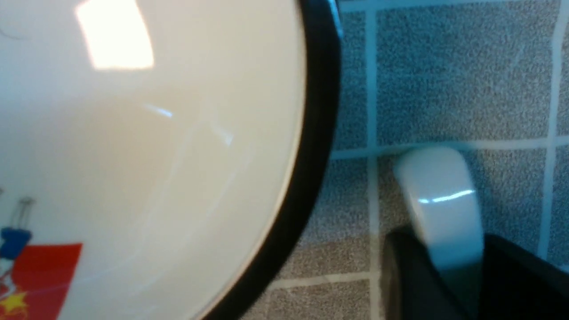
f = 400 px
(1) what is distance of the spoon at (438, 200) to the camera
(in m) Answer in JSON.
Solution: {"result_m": 0.097}
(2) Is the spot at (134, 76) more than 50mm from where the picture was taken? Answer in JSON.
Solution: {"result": true}
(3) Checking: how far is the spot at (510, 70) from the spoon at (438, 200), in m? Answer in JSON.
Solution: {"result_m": 0.039}
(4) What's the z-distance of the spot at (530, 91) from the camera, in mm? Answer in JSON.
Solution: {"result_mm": 105}
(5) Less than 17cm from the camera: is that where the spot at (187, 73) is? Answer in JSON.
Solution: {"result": true}
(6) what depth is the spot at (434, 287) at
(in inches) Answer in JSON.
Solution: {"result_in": 3.6}
